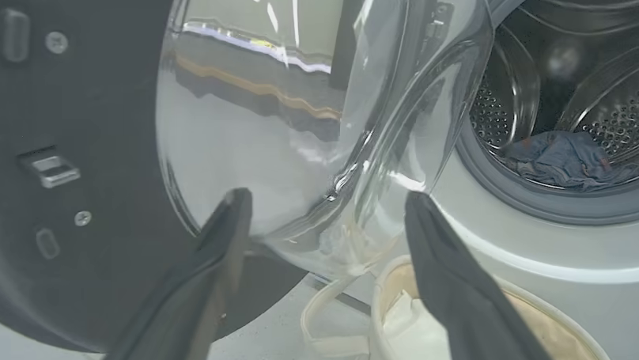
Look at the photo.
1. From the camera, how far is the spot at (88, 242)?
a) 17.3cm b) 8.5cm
a
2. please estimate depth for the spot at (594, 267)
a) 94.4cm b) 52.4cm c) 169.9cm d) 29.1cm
b
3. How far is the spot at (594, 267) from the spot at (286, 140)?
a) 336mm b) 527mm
b
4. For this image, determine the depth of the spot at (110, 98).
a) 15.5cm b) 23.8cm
a
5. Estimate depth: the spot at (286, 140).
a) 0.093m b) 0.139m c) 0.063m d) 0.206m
d
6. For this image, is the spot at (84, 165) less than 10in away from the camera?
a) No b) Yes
b
